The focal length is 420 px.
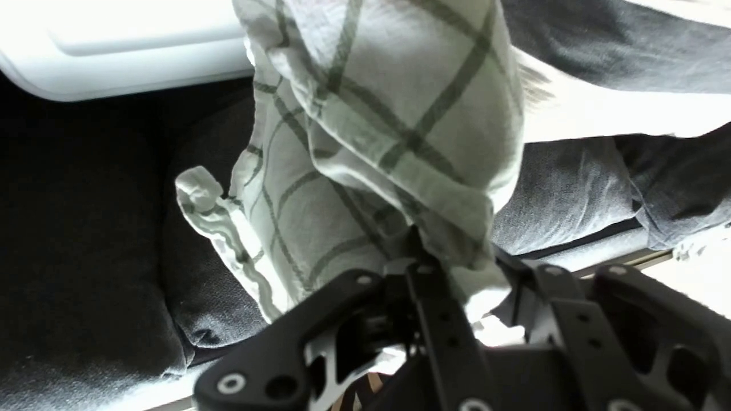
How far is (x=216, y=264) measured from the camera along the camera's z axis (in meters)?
0.437

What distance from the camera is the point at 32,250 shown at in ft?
1.305

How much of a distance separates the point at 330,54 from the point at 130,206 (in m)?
0.402

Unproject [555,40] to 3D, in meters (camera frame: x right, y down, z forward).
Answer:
(0.165, -0.147, 0.368)

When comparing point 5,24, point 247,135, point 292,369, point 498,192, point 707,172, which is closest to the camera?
point 292,369

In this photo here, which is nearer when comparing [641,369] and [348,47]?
[641,369]

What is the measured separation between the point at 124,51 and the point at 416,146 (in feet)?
1.231

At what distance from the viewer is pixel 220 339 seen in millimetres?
461

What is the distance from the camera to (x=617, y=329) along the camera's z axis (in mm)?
109

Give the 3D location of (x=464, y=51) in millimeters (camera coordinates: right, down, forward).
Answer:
(30, -49, 131)

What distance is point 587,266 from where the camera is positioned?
0.769 meters

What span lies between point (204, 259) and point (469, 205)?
372 millimetres

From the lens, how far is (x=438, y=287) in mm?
116

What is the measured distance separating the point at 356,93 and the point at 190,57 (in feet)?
1.146

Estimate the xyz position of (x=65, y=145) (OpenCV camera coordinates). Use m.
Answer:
(-0.315, -0.065, 0.437)

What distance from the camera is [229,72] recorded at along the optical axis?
455mm

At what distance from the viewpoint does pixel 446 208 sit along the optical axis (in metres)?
0.133

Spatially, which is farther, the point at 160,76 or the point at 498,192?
the point at 160,76

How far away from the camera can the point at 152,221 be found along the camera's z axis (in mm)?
469

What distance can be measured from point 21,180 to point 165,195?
0.131m

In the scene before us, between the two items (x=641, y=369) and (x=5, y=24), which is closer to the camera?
(x=641, y=369)

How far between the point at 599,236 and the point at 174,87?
0.695m

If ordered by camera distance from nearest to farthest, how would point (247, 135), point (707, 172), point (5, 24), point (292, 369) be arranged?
point (292, 369) < point (5, 24) < point (247, 135) < point (707, 172)
